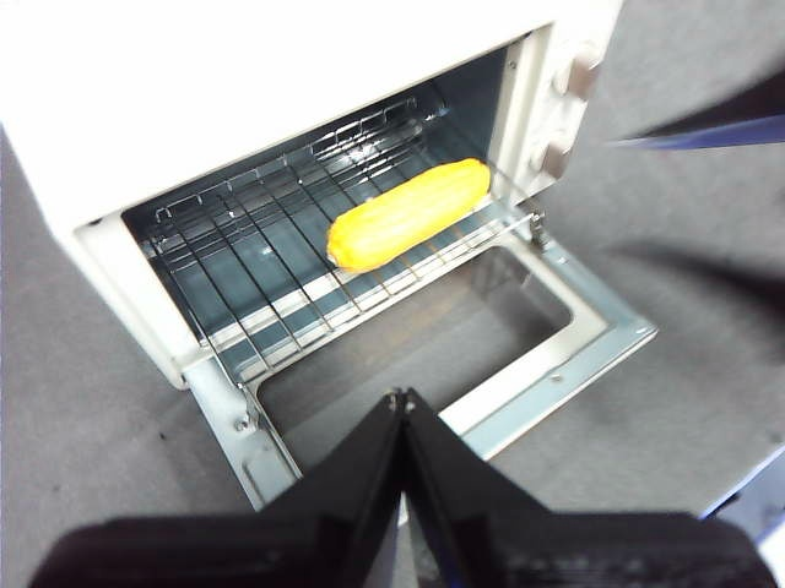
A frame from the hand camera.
real length of the corn? [centimeters] Use a full sentence. Answer: The object referred to as the corn is roughly 12.8 cm long.
How wide does the corn measure? [centimeters] Use a full sentence. Answer: To fit around the corn, the fingers should spread 4.1 cm.
